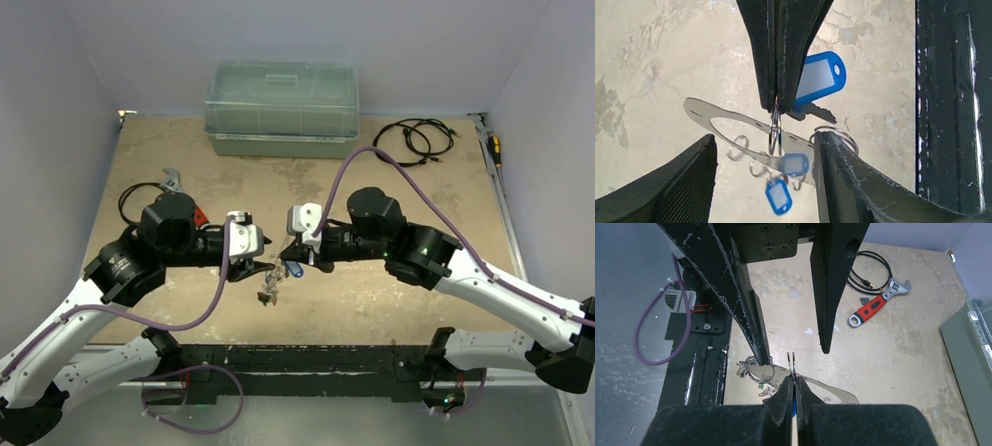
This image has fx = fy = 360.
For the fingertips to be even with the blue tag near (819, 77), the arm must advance 0.025 metres.
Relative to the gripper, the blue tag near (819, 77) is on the right.
